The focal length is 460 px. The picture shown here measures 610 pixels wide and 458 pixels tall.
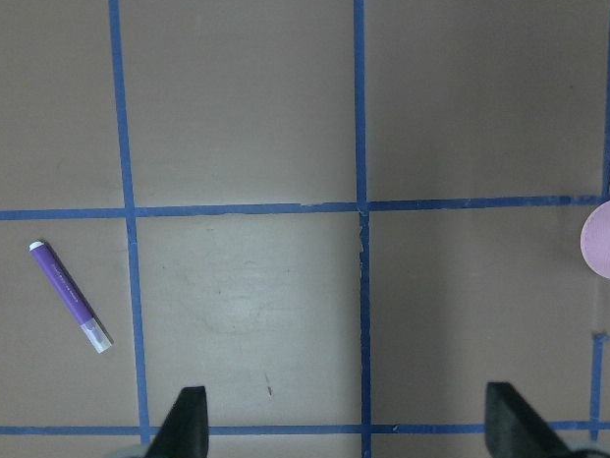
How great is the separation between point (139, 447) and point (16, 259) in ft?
0.800

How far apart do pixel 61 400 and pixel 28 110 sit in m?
0.312

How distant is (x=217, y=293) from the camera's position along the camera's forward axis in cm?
48.0

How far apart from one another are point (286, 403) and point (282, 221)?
0.197 m

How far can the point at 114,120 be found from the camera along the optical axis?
0.464m

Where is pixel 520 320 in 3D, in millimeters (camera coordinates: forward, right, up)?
(469, 222, -95)

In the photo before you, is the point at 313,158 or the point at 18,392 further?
the point at 18,392

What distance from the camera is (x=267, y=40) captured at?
0.449 meters

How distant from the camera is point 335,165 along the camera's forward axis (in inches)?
18.09

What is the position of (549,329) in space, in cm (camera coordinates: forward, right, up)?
(46.8, 25.3, -10.4)

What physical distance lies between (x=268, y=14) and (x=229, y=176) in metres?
0.163

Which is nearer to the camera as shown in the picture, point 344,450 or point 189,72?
point 189,72

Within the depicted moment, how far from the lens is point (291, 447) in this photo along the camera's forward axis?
0.496m

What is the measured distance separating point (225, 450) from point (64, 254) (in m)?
0.274

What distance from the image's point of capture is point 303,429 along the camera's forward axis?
19.45 inches

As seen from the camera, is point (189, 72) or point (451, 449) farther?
point (451, 449)

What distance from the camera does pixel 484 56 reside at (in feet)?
1.449

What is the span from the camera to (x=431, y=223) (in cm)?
46.2

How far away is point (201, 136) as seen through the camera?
0.462 meters

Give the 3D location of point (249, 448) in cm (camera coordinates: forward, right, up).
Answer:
(49.8, -6.0, -24.0)

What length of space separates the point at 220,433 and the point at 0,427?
249 millimetres
